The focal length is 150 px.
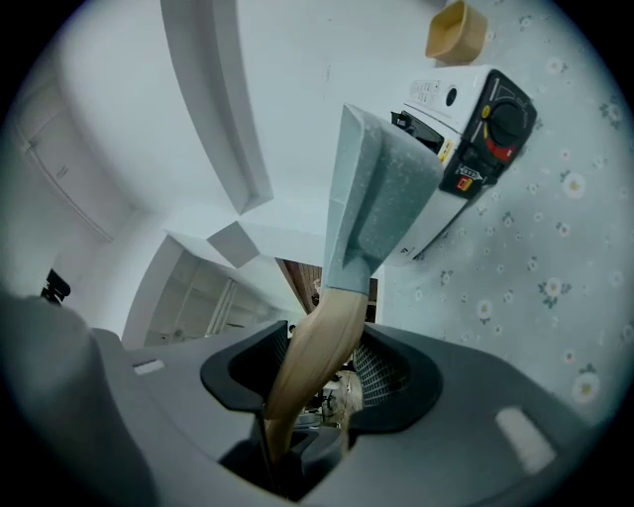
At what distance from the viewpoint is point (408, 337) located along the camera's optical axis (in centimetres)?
7.3

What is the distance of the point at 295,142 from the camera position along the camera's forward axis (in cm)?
50.6

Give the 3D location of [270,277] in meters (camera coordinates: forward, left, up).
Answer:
(1.775, 0.598, -0.339)

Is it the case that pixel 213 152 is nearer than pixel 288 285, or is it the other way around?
pixel 213 152

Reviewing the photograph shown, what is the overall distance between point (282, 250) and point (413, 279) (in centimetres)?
78.0

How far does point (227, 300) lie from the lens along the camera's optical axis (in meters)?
2.83

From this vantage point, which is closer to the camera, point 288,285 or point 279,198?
point 279,198

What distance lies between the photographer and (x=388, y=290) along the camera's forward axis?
391mm

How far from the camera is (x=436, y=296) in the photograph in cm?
19.5

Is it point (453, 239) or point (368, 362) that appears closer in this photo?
point (368, 362)

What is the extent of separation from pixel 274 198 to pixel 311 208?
22.0cm

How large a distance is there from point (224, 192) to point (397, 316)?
804mm

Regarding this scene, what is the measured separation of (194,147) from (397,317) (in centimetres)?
84.7

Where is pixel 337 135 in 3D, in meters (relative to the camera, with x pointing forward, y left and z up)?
(0.457, -0.064, 0.414)

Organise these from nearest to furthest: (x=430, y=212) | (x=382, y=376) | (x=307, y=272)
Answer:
(x=382, y=376) → (x=430, y=212) → (x=307, y=272)

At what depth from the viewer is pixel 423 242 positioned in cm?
22.0

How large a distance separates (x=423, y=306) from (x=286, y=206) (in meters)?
0.74

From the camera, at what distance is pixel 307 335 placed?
77mm

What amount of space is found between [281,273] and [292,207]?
0.93 meters

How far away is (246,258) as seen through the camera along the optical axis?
3.290 feet

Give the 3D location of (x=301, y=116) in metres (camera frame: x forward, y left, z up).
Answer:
(0.414, 0.062, 0.465)

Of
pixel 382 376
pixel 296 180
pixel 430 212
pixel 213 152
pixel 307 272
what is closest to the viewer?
pixel 382 376

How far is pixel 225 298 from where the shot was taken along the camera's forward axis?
2792 millimetres
